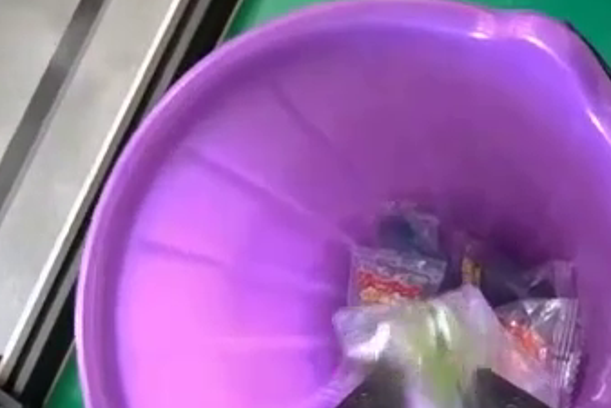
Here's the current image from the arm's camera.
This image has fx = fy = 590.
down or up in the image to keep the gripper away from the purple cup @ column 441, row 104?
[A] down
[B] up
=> A
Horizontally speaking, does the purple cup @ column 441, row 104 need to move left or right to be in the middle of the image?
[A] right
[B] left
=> B
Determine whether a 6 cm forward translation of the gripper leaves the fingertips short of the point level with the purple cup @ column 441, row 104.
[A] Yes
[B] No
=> A
